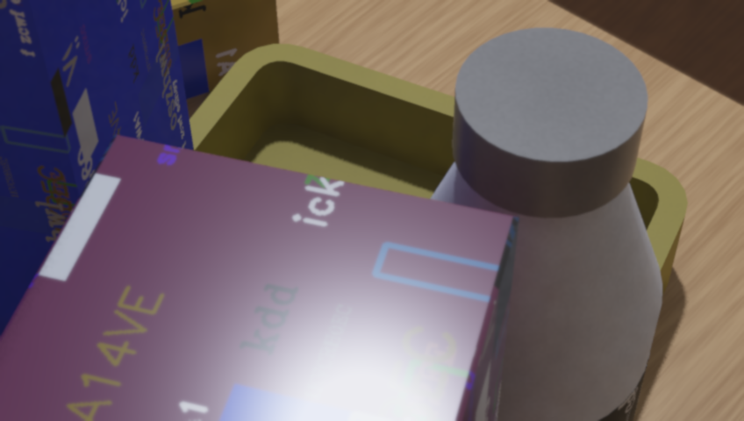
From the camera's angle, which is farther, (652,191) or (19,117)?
(652,191)

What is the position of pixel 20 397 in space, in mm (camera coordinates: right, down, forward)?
(-45, 24, 174)

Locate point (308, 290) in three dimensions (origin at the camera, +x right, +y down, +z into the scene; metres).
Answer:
(-0.009, 0.011, 0.184)

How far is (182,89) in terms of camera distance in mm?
287

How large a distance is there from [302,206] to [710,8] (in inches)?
69.28

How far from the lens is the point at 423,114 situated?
0.392 m

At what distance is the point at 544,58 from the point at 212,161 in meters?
0.057

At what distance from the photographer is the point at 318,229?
0.192 meters

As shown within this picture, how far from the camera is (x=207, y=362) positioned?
6.96 inches

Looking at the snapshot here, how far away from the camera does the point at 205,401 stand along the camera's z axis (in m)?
0.173

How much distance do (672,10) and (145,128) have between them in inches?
66.20

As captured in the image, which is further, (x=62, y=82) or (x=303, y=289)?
(x=62, y=82)

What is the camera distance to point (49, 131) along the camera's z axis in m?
0.227

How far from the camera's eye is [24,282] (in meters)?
0.263

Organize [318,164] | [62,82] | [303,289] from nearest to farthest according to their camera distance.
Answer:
1. [303,289]
2. [62,82]
3. [318,164]

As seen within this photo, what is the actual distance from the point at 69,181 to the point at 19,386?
0.068m

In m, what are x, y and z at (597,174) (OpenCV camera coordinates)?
(0.034, -0.005, 0.208)

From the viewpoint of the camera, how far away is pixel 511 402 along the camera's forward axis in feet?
0.778

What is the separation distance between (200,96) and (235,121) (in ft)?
0.134

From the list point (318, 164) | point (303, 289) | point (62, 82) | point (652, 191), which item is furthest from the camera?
point (318, 164)

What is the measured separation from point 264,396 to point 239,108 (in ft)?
0.758

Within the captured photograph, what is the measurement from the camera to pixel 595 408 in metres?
0.243

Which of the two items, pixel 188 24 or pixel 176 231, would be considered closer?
pixel 176 231
